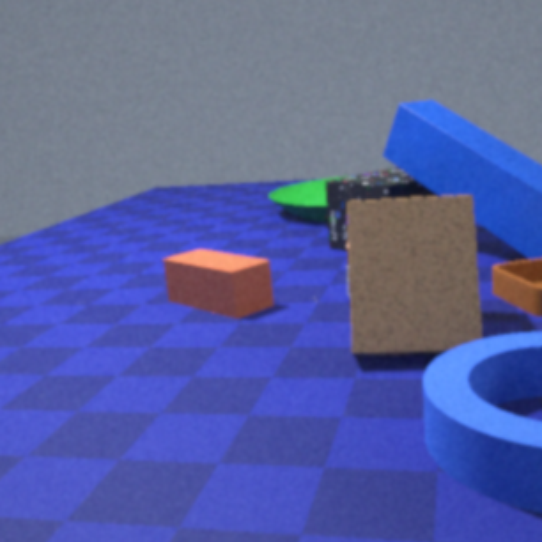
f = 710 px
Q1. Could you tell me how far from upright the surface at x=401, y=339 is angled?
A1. Approximately 26°

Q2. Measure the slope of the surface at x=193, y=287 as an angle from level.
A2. Approximately 90°

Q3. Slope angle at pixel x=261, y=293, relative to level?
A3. Approximately 90°

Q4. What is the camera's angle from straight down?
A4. Approximately 76°

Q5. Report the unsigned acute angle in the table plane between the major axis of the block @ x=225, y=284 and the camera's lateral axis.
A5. Approximately 47°

